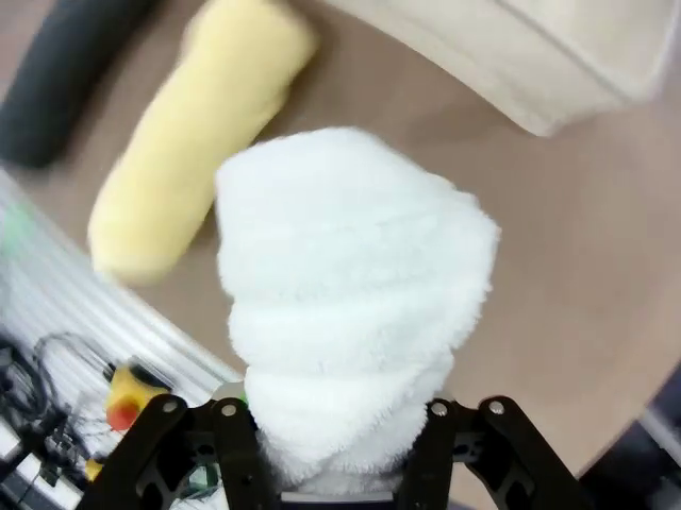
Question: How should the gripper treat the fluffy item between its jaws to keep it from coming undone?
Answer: It should maintain a gentle but steady grip so that the rolled fabric does not unravel.

Question: Could you estimate how far the point at (490,380) is from the camera? Use cm. Roughly is fine.
Answer: 32

Question: From this vantage point, how far off is the point at (480,23)? Use cm. Roughly is fine.
Answer: 18

Question: Quick check: how far is the white roll @ (351,298) from the point at (167,258)? Use cm. Roughly is fine.
Answer: 22

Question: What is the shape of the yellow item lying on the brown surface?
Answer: It is roughly cylindrical, with rounded ends.

Question: The point at (363,266) to the point at (69,223), how far? Use cm. Roughly is fine.
Answer: 36

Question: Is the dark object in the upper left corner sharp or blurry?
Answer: Blurry

